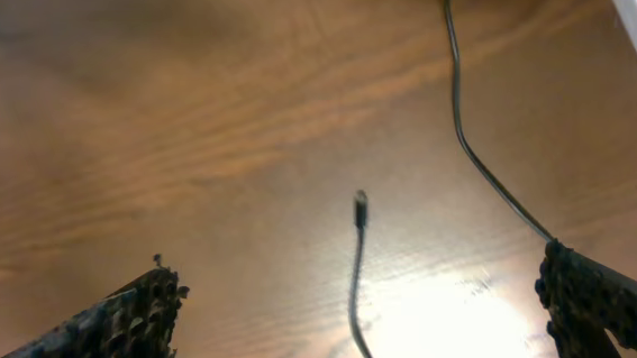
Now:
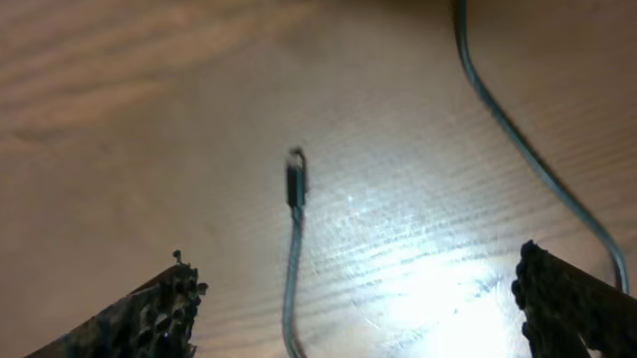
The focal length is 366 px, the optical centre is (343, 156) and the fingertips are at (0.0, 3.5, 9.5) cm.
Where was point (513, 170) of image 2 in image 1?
[495, 204]
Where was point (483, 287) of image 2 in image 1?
[483, 285]
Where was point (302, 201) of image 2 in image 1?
[364, 223]
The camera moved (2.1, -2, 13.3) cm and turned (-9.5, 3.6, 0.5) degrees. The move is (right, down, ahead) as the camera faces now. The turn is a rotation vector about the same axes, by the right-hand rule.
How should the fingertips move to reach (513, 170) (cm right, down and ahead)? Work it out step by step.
In image 1: (495, 204)
Lens distortion: small
Corrected for the turn = (495, 204) rotated by (9.5, -3.6, -0.5) degrees = (468, 141)
Shift in x = 468 - 513 = -45 px
Pixels from centre = 468 - 343 = 125 px
Depth = (focal length * move right - pixels from centre * move ahead) / shift = (366 * 2.1 - 125 * 13.3) / (-45) = (768.6 - 1662.5) / (-45) = -893.9 / (-45) = 19.9 cm
Right of the camera = (x - centre x) * depth / focal length = (513 - 343) * 19.9 / 366 = 9.2 cm
Down from the camera = (y - centre y) * depth / focal length = (170 - 156) * 19.9 / 366 = 0.8 cm
From the fingertips = (right, down, depth) - fingertips = (9.2, 0.8, 19.9) - (0.0, 3.5, 9.5) = (9.2, -2.7, 10.4) cm
Is that point where the fingertips would close? no
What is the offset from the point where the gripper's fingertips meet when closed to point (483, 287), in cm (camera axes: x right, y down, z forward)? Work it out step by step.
In image 1: (483, 285)
Lens distortion: small
Corrected for the turn = (483, 285) rotated by (9.5, -3.6, -0.5) degrees = (453, 217)
Shift in y = 217 - 287 = -70 px
Pixels from centre = 217 - 156 = 61 px
Depth = (focal length * move down - pixels from centre * move ahead) / shift = (366 * (-2) - 61 * 13.3) / (-70) = (-732 - 811.3) / (-70) = -1543.3 / (-70) = 22.0 cm
Right of the camera ≈ 8.5 cm
Down from the camera ≈ 8.0 cm
From the fingertips = (right, down, depth) - fingertips = (8.5, 8.0, 22.0) - (0.0, 3.5, 9.5) = (8.5, 4.5, 12.5) cm
Is that point where the fingertips would close? no
